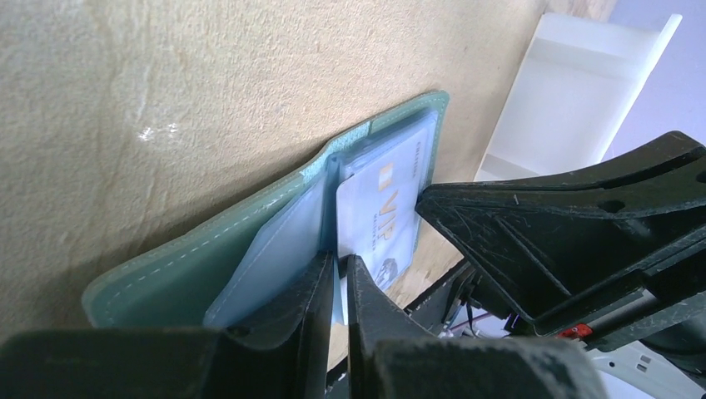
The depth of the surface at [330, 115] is 11.7 cm.
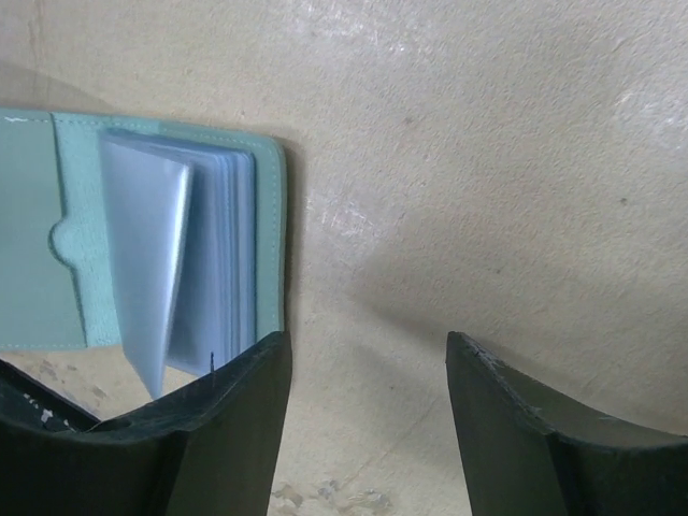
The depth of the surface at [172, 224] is 15.6 cm.
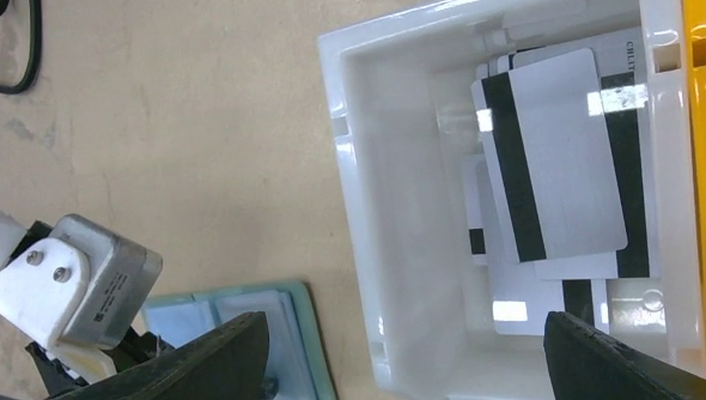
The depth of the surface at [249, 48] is 32.0 cm.
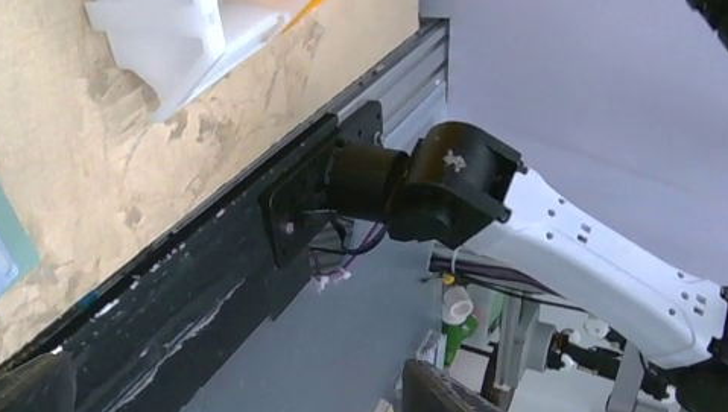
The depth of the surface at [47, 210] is 31.3 cm.
